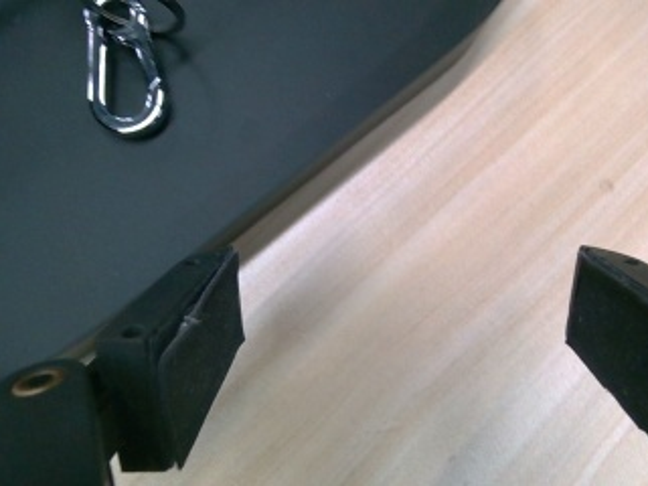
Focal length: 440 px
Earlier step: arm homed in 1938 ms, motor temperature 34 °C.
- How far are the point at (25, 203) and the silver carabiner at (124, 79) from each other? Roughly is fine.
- Straight-line distance, the point at (25, 203) to the silver carabiner at (124, 79): 5 cm.
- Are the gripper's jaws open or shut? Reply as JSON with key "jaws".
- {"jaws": "open"}
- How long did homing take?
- Homing the arm took 1938 ms.
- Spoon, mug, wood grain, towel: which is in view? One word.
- Grain
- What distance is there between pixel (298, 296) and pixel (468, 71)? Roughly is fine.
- In the real scene, pixel (298, 296) and pixel (468, 71) are separated by 11 cm, point to point.
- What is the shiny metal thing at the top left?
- A carabiner clip
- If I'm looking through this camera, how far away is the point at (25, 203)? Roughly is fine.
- The distance from the camera to the point at (25, 203) is 15 cm.
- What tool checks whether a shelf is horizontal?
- A spirit level
